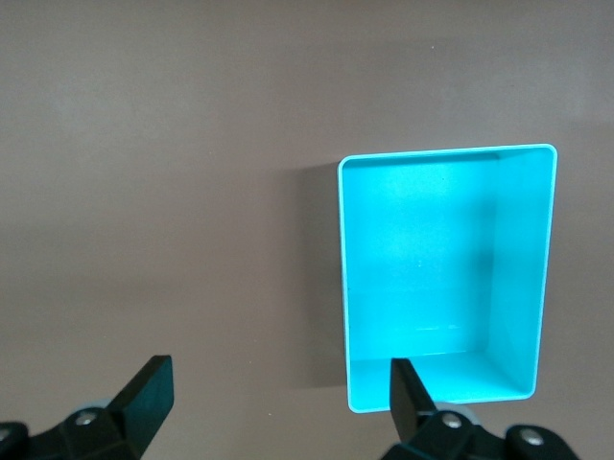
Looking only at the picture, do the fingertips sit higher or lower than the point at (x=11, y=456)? higher
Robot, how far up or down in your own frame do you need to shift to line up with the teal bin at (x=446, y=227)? up 2.4cm
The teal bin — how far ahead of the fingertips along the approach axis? approx. 35.9cm
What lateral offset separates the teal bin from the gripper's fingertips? right 20.7cm
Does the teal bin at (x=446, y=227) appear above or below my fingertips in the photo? above
